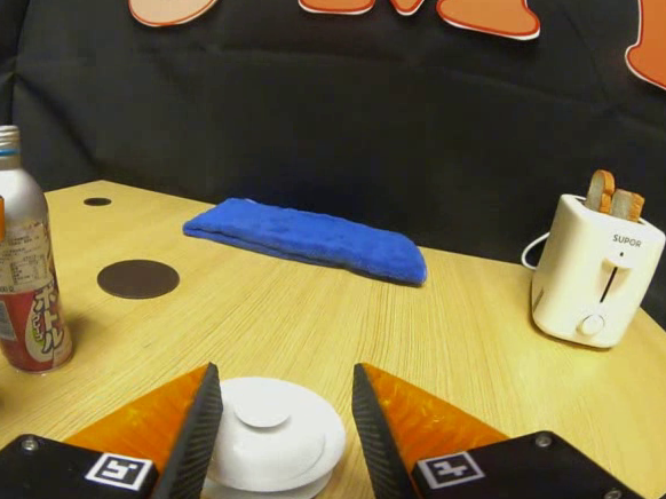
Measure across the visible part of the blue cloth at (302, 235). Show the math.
Real size: about 36.2 cm
Edges: (201, 214), (424, 262)
Size in the image = sqrt((424 - 201)^2 + (262 - 214)^2) = 228 px
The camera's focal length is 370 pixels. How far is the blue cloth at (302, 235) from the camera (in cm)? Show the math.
Distance = focal length * real size / size in the image = 370 * 36.2 / 228 = 58.7 cm
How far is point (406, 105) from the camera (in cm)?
52.1
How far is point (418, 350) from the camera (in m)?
0.318
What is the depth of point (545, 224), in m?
0.483
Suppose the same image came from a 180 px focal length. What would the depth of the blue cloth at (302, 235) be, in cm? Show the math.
Distance = focal length * real size / size in the image = 180 * 36.2 / 228 = 28.6 cm
